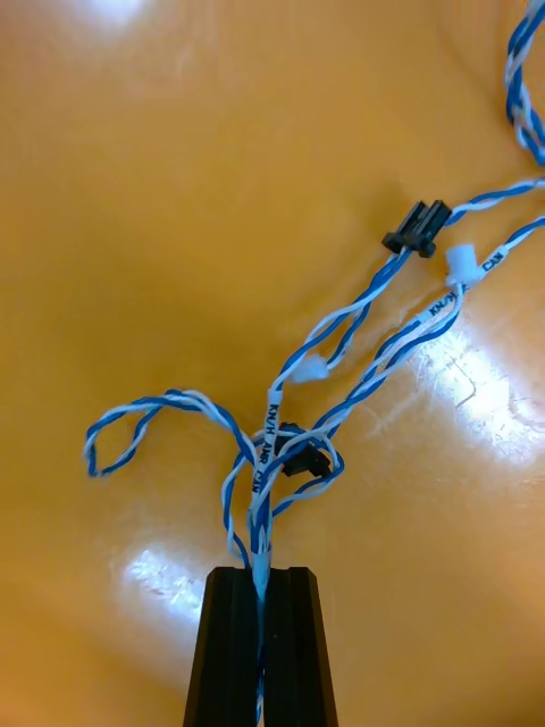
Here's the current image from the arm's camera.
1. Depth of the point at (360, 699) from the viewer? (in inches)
5.7 inches
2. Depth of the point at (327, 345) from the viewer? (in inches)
4.0 inches
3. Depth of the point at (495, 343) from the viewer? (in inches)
4.1 inches
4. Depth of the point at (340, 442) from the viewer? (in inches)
4.3 inches
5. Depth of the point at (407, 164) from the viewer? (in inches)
3.5 inches
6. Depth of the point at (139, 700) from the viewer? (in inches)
5.4 inches
